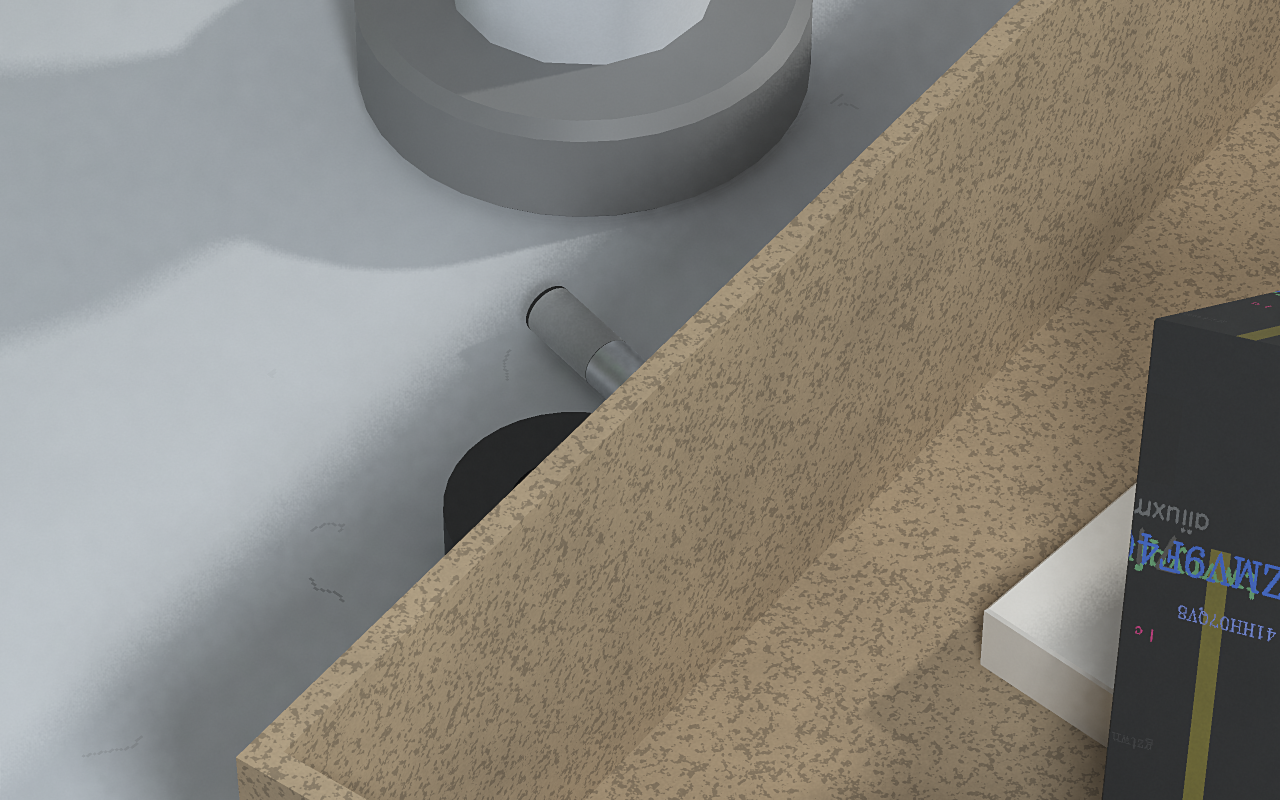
Find which of point (1193, 799) and the battery at (582, 340) lies farther from the camera.
Answer: the battery at (582, 340)
Please give distance of the battery at (582, 340) from point (922, 679). Measure in cm.
Answer: ~14 cm
Am I right that point (1269, 345) is closer to the camera than point (450, 456), or not? Write 1 for yes and 0 for no.
Answer: 1
Point (559, 472) is how far from point (1269, 345) (cm)?
Answer: ~16 cm
